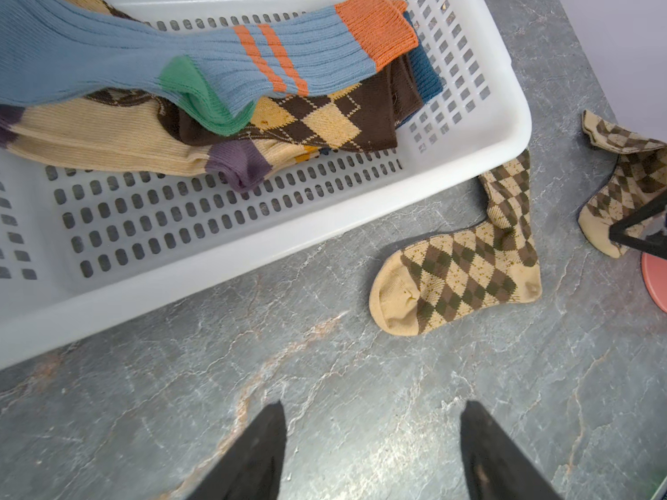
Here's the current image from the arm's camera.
<question>distance pixel (x=635, y=201) and pixel (x=276, y=466)
In cm, please.</question>
<answer>Straight line: 51.3 cm.</answer>
<question>Is pixel (x=614, y=285) nearer than 50 cm to the camera or not?</question>
<answer>yes</answer>
<question>I want to know how far pixel (x=276, y=466) is from the camera. In cm, please.</question>
<answer>The camera is 9.0 cm from pixel (x=276, y=466).</answer>
<question>How far back from the lens is pixel (x=12, y=466)? In cm, please.</question>
<answer>About 18.3 cm from the camera.</answer>
<question>If I'm looking through this camera, how far away is pixel (x=635, y=201)? In cm, please.</question>
<answer>Looks like 35.7 cm.</answer>
<question>Depth to pixel (x=254, y=361), please. In cm, please.</question>
<answer>22.1 cm.</answer>
